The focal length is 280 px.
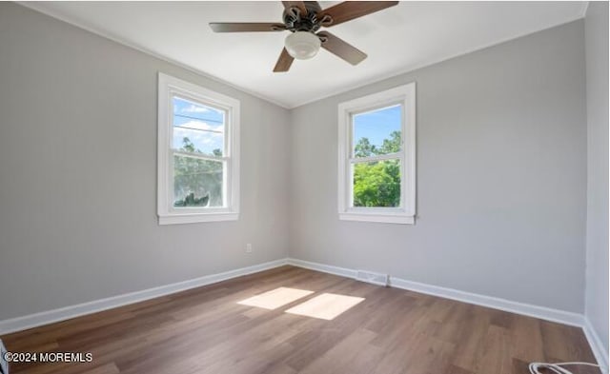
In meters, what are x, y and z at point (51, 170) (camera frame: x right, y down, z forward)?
(-2.11, -0.14, 2.30)

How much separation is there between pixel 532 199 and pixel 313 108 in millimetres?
2914

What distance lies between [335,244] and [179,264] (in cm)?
199

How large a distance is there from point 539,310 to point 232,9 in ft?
11.9

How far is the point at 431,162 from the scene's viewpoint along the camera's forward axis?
120 inches

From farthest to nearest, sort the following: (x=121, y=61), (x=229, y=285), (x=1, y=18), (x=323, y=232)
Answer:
(x=323, y=232) → (x=229, y=285) → (x=121, y=61) → (x=1, y=18)

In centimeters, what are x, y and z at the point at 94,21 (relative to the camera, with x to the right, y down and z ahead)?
(-184, -145, 242)

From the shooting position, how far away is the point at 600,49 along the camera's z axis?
1.85m

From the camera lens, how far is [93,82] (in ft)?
8.35

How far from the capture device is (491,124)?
2.66m

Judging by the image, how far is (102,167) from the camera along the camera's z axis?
257 centimetres

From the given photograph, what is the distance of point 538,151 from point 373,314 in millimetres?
2045

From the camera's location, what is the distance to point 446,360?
1.78m

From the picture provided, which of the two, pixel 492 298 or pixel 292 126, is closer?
pixel 492 298

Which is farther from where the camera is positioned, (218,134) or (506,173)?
(218,134)

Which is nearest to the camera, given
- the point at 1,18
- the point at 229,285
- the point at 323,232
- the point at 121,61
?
the point at 1,18

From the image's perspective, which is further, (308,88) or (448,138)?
(308,88)

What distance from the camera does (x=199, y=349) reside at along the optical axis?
191 centimetres

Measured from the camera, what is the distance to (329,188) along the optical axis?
399cm

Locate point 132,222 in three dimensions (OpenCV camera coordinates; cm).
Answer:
(-172, 35, 275)

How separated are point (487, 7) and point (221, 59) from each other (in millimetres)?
2507

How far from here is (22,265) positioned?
2.16 m

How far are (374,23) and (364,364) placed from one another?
8.64ft
